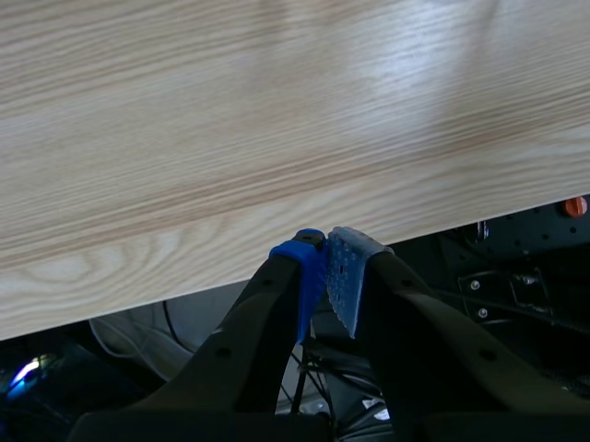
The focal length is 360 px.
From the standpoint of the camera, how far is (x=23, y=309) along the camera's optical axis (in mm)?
193

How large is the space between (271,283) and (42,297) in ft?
0.573

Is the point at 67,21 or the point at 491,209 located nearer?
the point at 491,209

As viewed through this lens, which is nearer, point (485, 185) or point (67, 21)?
point (485, 185)

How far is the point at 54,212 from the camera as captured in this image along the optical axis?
197 mm

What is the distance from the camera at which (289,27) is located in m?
0.196

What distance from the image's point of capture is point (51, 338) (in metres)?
0.840

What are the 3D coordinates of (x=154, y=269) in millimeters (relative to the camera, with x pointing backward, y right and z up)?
(-191, -75, -22)

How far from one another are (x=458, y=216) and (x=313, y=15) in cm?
13.3

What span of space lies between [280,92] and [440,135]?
0.087 meters

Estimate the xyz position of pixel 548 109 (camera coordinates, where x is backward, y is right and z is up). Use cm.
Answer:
(-18.3, 12.8, 6.1)

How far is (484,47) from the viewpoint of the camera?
18.8cm

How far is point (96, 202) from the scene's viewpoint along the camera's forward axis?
0.643 ft

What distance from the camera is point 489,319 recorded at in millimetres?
377

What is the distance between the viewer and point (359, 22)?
0.194 m

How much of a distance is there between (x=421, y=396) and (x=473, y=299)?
351mm

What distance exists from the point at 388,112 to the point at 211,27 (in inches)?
4.28

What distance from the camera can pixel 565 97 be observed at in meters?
0.183

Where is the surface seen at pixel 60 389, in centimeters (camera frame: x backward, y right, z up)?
(-81.8, -54.1, -37.0)

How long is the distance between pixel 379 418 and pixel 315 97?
34.2cm
